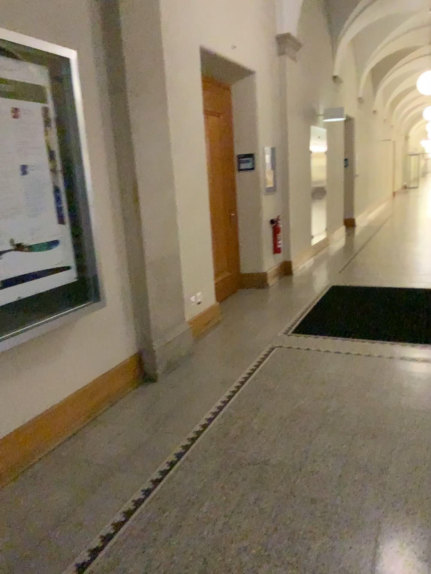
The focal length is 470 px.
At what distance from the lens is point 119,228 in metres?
3.33

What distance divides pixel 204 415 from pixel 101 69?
232 centimetres

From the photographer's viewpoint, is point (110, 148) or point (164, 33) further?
point (164, 33)

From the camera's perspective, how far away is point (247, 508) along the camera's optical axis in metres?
2.12

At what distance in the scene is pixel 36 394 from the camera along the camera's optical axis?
266 cm

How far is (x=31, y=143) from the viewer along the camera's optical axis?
2467mm

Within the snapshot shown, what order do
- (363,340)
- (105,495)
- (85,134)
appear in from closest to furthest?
(105,495) → (85,134) → (363,340)

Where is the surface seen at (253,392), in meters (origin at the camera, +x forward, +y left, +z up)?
(3.29, -0.27, -0.77)

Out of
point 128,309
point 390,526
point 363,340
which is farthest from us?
point 363,340

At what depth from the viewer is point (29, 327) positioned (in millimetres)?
2465

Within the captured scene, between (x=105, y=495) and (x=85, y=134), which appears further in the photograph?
(x=85, y=134)

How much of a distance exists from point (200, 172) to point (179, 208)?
463 mm

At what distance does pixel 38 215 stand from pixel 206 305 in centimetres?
235

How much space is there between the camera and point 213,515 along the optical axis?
6.88 ft

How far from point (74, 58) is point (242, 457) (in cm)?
236

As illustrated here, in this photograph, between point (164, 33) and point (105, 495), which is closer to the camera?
point (105, 495)

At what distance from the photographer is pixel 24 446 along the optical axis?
8.42 feet

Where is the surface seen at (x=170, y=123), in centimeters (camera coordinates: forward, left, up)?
(395, 37, 131)

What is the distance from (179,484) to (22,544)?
0.72 meters

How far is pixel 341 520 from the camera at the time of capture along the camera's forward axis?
2.03m

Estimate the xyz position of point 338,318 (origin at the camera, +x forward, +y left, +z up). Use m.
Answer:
(4.88, -1.28, -0.39)

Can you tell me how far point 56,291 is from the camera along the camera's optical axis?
269 centimetres

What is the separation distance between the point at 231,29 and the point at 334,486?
4.50 metres
